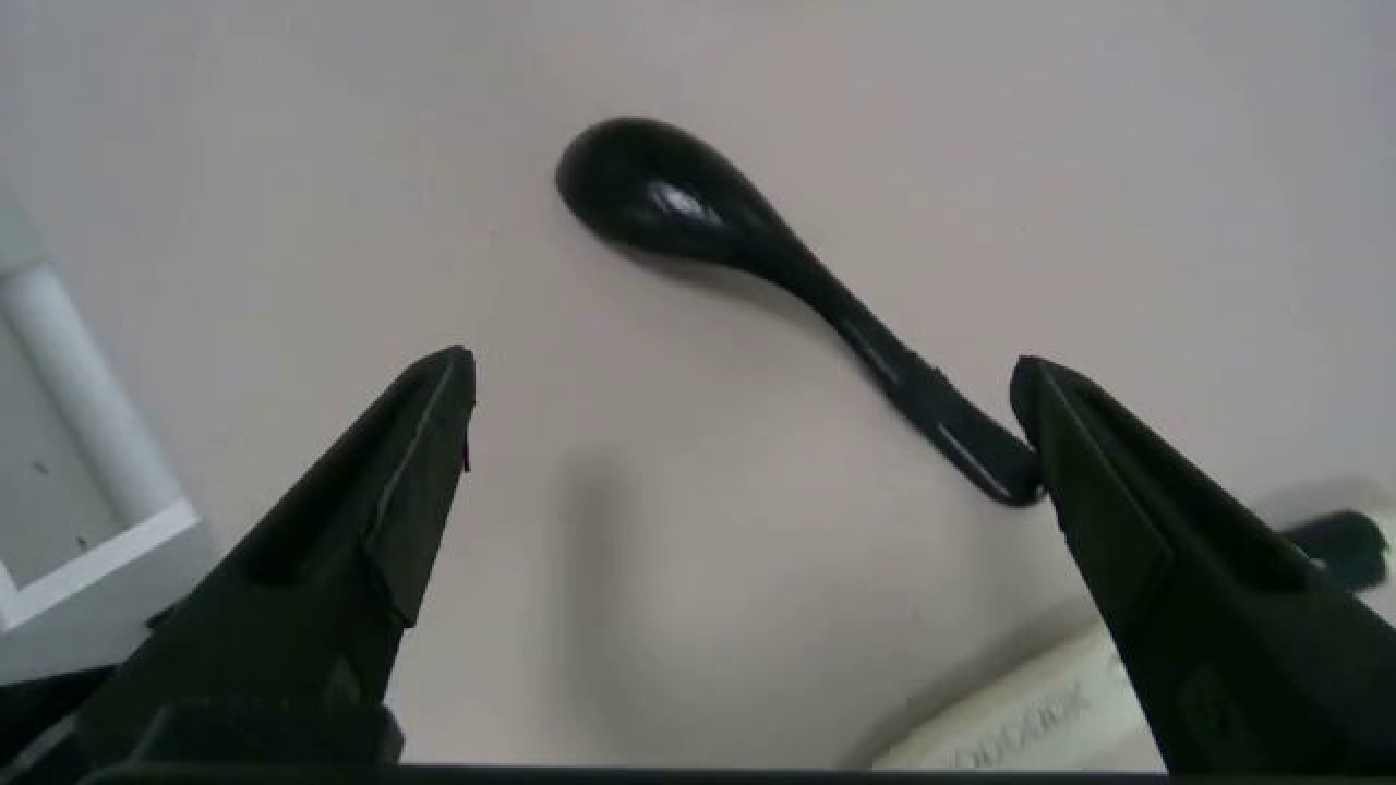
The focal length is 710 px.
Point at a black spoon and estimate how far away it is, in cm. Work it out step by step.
Pixel: (651, 188)
Edge pixels: (576, 139), (979, 408)
Size in the image = √((979 − 576)² + (408 − 139)²) = 485 px
Real size ≈ 14.8 cm
Distance from the camera = focal length × real size ÷ size in the image = 710 × 14.8 ÷ 485 = 21.7 cm
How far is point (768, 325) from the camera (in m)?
0.225
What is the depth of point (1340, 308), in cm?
28.6
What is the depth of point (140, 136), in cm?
20.0
